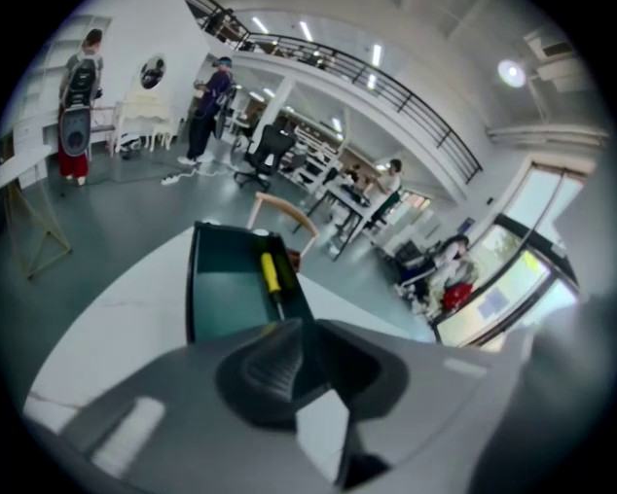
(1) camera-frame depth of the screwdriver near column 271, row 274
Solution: In camera coordinates, the screwdriver near column 271, row 274 has a depth of 0.25 m.
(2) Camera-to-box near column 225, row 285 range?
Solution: Measured from the camera, the box near column 225, row 285 is 0.22 m away.
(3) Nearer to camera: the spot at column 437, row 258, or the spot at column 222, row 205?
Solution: Of the two, the spot at column 437, row 258 and the spot at column 222, row 205, the one nearest the camera is the spot at column 222, row 205.
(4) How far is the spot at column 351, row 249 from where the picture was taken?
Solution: Seen from the camera, the spot at column 351, row 249 lies at a depth of 2.63 m.
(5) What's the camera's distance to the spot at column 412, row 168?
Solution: The picture puts the spot at column 412, row 168 at a depth of 3.66 m.
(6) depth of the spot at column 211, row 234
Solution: The distance from the camera to the spot at column 211, row 234 is 0.19 m.
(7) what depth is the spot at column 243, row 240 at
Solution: The spot at column 243, row 240 sits 0.23 m from the camera.
